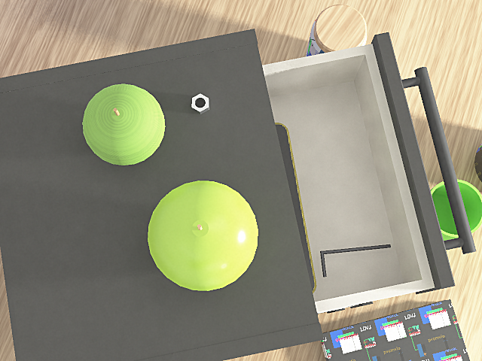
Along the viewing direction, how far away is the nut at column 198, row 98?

About 56.8 centimetres

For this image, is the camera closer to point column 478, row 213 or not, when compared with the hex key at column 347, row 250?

No

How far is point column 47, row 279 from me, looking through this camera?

About 54.5 centimetres

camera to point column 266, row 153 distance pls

About 56.3 centimetres

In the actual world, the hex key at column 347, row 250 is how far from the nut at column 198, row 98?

About 19.2 centimetres

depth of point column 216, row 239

About 48.0 centimetres

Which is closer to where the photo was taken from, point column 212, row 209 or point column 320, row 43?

Point column 212, row 209

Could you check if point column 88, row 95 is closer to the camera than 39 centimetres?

No

